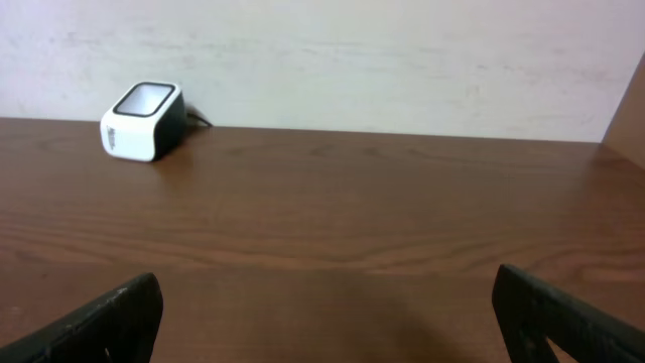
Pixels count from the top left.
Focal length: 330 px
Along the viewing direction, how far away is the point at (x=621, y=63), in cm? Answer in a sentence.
The distance between the lens and the point at (x=621, y=63) is 56 cm.

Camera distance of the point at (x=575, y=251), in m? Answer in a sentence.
Relative to the camera, the point at (x=575, y=251) sits at a depth of 0.36 m.

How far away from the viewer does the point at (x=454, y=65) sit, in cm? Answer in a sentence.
Seen from the camera, the point at (x=454, y=65) lies at a depth of 56 cm.

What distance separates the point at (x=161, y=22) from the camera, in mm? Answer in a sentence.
The point at (x=161, y=22) is at a depth of 525 mm.

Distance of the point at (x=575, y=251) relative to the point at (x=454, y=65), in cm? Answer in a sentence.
A straight line from the point at (x=454, y=65) to the point at (x=575, y=251) would be 34 cm long.

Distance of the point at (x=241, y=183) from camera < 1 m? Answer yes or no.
yes

